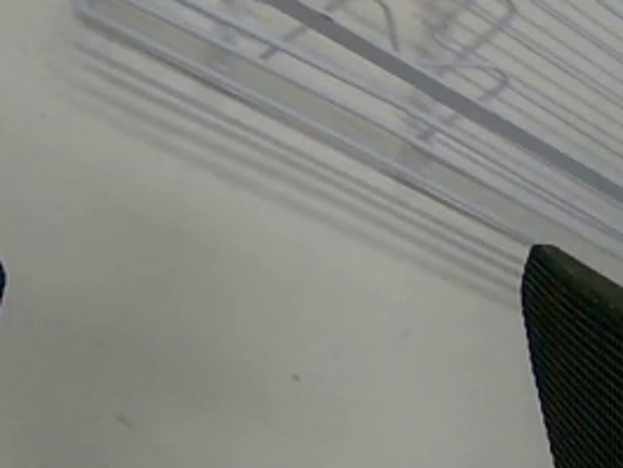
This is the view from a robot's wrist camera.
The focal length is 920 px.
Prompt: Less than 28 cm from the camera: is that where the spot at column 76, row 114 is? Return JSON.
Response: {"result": false}

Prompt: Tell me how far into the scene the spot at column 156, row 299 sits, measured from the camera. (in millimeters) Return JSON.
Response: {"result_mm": 361}

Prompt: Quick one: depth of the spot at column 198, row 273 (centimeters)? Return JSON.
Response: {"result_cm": 37}

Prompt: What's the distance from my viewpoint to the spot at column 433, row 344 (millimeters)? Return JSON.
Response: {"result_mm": 434}

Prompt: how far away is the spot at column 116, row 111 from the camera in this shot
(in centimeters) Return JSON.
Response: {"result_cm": 36}

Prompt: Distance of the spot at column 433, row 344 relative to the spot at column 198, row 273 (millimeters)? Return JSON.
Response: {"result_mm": 124}

